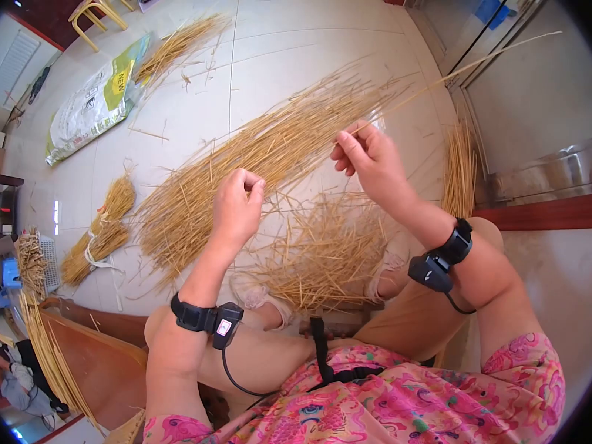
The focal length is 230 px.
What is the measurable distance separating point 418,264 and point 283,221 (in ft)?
1.662

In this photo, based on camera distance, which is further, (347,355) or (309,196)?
(309,196)

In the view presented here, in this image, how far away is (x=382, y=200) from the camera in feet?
0.806

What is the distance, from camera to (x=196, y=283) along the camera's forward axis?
0.265 meters

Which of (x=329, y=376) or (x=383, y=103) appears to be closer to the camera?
(x=329, y=376)

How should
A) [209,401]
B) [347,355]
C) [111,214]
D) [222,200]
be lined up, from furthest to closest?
[111,214], [209,401], [347,355], [222,200]

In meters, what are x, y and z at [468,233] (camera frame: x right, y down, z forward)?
(0.214, 0.016, 0.223)

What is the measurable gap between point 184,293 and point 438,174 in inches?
32.24

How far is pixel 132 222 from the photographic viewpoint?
0.743m

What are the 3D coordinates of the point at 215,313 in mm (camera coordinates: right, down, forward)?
(-109, 126, 281)

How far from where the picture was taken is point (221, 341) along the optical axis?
0.275m

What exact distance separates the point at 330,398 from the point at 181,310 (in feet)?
0.743

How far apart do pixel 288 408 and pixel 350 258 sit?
1.669ft

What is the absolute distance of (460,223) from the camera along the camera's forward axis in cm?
22.5

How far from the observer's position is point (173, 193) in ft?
2.366

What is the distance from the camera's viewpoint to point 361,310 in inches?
26.75

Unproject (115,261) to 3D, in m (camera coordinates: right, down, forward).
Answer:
(-0.773, 0.179, 0.744)

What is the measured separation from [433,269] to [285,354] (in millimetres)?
331

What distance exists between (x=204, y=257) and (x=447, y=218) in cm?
30.9

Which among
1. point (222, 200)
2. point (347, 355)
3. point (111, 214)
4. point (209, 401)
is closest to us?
point (222, 200)

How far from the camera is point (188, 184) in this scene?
71.0 centimetres

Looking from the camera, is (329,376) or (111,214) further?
(111,214)

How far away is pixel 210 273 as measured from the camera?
272mm
